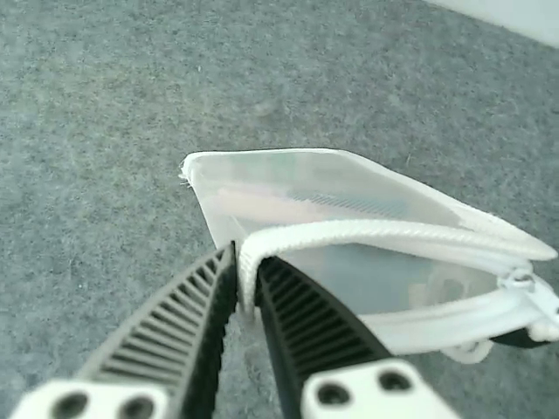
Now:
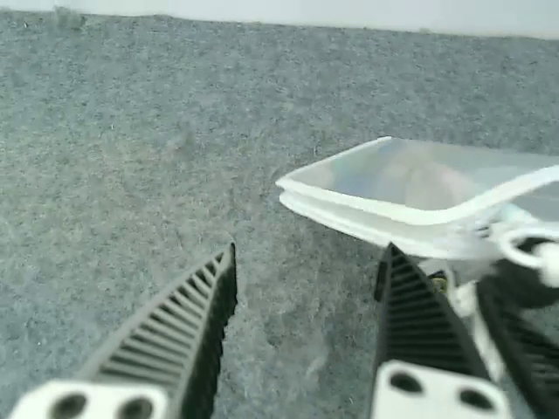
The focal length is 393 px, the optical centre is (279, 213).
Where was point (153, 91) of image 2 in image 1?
[251, 38]
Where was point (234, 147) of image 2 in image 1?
[323, 130]
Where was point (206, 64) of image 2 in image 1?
[316, 21]
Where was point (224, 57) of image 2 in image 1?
[338, 18]
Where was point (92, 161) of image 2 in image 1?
[170, 102]
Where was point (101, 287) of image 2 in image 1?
[153, 246]
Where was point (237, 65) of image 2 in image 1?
[349, 32]
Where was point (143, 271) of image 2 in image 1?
[198, 242]
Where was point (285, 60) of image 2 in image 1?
[403, 42]
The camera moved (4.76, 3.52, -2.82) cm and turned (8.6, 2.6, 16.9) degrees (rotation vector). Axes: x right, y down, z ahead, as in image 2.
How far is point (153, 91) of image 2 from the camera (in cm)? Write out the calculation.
Match in image 1: (251, 38)
Lens distortion: small
Without the rotation = (251, 38) rotated by (-8.6, -2.6, -16.9) degrees = (196, 120)
Shift in x = 196 − 153 = 43 px
Pixels from centre = 196 − 279 = -83 px
Depth = (focal length × move right − pixels from centre × move ahead) ÷ shift = (393 × 4.76 − (-83) × (-2.82)) ÷ 43 = (1870.68 − 234.06) ÷ 43 = 1636.62 ÷ 43 = 38.1 cm
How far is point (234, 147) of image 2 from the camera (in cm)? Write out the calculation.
Match in image 1: (323, 130)
Lens distortion: small
Without the rotation = (323, 130) rotated by (-8.6, -2.6, -16.9) degrees = (288, 183)
Shift in x = 288 − 234 = 54 px
Pixels from centre = 288 − 279 = 9 px
Depth = (focal length × move right − pixels from centre × move ahead) ÷ shift = (393 × 4.76 − 9 × (-2.82)) ÷ 54 = (1870.68 − (-25.38)) ÷ 54 = 1896.06 ÷ 54 = 35.1 cm
